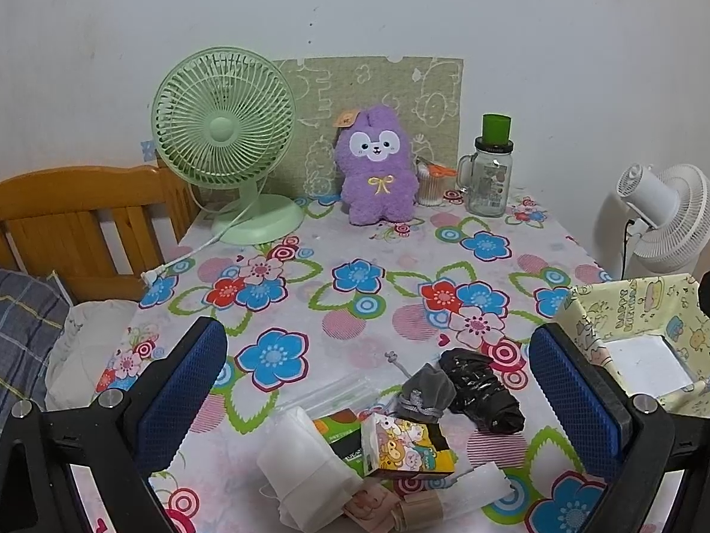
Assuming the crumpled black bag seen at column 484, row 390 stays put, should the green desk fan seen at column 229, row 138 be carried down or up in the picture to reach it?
down

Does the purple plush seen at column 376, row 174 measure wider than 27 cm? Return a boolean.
false

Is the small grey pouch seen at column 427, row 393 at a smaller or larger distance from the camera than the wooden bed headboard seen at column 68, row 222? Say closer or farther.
closer

